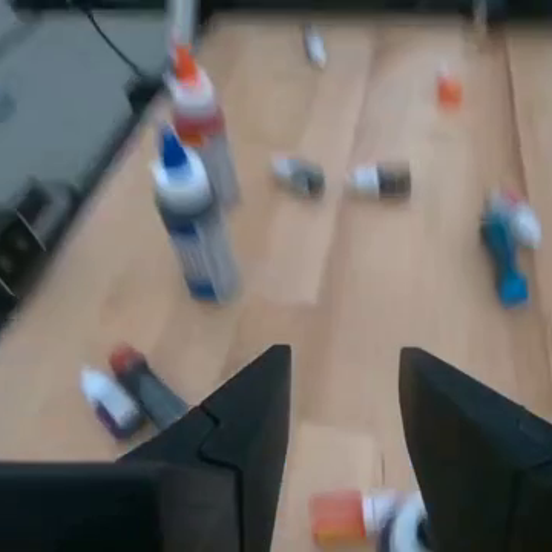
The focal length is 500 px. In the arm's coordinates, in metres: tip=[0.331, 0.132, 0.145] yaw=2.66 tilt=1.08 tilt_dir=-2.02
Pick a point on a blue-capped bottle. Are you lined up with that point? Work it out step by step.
Blue-capped bottle: pixel (193, 221)
Going straight down, the gripper lands at: (356, 540)
Error right in the image ~ -0.079 m
Error up in the image ~ 0.145 m
Image right, in the arm's axes = (cos(yaw), sin(yaw)) = (cos(2.66), sin(2.66)) = (-0.886, 0.463)
Image up, in the arm's axes = (-sin(yaw), cos(yaw)) = (-0.463, -0.886)
Move = error right * image right + error up * image up = -0.079 * (-0.886, 0.463) + 0.145 * (-0.463, -0.886) = (0.003, -0.165) m
New position = tip + move = (0.331, 0.132) + (0.003, -0.165) = (0.334, -0.033) m
Length of the move = sqrt(0.003**2 + (-0.165)**2) = 0.165 m
Lined up (within 0.02 m)? 0.165 >= 0.02, so no
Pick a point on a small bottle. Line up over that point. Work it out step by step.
Small bottle: pixel (118, 414)
Going straight down, the gripper lands at: (356, 540)
Error right in the image ~ -0.119 m
Error up in the image ~ 0.060 m
Image right, in the arm's axes = (cos(yaw), sin(yaw)) = (cos(2.66), sin(2.66)) = (-0.886, 0.463)
Image up, in the arm's axes = (-sin(yaw), cos(yaw)) = (-0.463, -0.886)
Move = error right * image right + error up * image up = -0.119 * (-0.886, 0.463) + 0.060 * (-0.463, -0.886) = (0.078, -0.108) m
New position = tip + move = (0.331, 0.132) + (0.078, -0.108) = (0.409, 0.024) m
Length of the move = sqrt(0.078**2 + (-0.108)**2) = 0.133 m
Lined up already (within 0.02 m)? 0.133 >= 0.02, so no
